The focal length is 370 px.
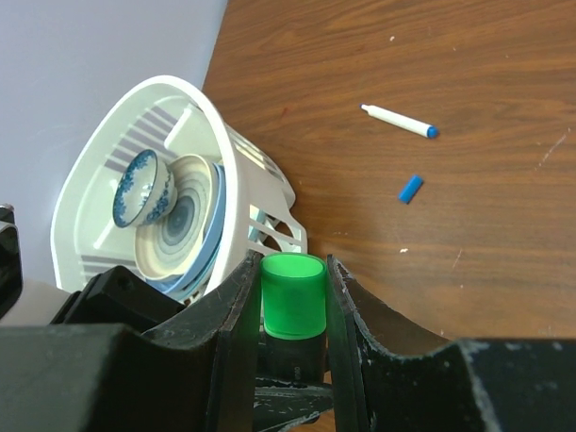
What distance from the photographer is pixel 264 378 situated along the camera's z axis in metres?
0.17

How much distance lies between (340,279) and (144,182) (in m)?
0.52

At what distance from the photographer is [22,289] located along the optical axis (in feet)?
0.53

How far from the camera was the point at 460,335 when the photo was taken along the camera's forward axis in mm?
330

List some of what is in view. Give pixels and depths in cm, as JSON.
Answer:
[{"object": "loose blue cap", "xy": [411, 188], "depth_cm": 38.8}]

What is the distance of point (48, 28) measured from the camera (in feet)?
1.83

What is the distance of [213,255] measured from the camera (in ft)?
1.49

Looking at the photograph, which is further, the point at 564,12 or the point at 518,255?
the point at 564,12

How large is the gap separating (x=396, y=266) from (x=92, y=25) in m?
0.60

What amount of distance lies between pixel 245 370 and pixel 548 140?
35.7cm

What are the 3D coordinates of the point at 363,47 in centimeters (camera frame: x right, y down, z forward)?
(10.1, -22.4, 49.3)

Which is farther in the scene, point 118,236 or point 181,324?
point 118,236

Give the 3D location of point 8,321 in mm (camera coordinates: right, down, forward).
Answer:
(-114, 43, 152)

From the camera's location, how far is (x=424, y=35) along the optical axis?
43.8 centimetres

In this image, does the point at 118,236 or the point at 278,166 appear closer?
the point at 278,166

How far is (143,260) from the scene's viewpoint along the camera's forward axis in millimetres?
550

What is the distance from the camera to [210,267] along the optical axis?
442 mm

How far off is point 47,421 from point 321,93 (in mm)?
526
